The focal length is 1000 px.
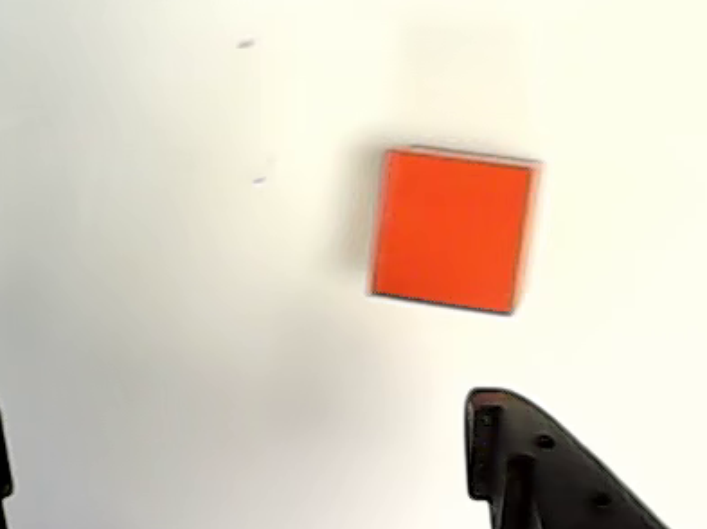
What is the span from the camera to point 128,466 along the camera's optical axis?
0.173 metres

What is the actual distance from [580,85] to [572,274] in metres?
0.030

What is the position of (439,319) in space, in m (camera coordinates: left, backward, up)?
(-0.014, -0.159, -0.009)

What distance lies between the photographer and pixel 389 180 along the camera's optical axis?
0.141m

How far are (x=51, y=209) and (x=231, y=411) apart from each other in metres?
0.048

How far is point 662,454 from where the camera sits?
154 mm

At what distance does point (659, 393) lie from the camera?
0.153 m

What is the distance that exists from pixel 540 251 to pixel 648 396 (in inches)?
1.19

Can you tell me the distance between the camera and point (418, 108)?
0.519ft

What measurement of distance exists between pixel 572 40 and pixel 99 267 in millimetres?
90

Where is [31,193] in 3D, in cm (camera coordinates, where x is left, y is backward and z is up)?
(5.8, -17.2, 1.3)

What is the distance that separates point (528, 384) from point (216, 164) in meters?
0.063

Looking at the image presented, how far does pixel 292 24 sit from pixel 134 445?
0.079m

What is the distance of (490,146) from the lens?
0.512 feet

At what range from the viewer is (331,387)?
0.539 feet

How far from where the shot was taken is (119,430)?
0.173 meters

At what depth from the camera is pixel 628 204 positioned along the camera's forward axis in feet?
0.498

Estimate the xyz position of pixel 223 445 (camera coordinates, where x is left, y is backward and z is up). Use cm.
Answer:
(2.2, -16.9, -3.2)
